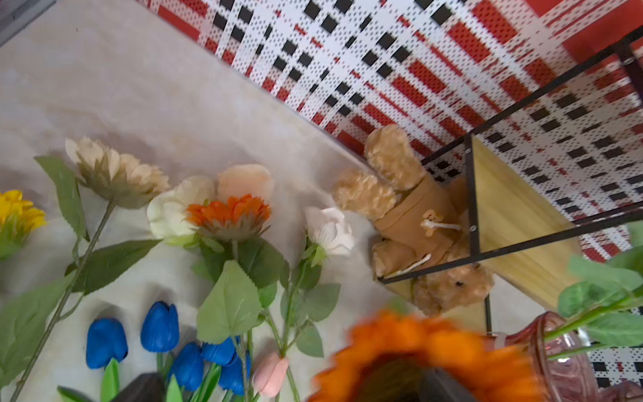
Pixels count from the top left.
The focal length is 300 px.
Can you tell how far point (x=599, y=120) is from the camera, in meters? 0.505 meters
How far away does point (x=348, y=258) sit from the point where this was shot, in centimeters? 48.7 centimeters
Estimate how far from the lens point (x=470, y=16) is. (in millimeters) 422 millimeters
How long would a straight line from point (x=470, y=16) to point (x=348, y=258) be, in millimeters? 348 millimeters
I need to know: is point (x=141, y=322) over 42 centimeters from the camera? No
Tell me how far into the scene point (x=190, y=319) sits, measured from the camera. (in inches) 12.5 inches
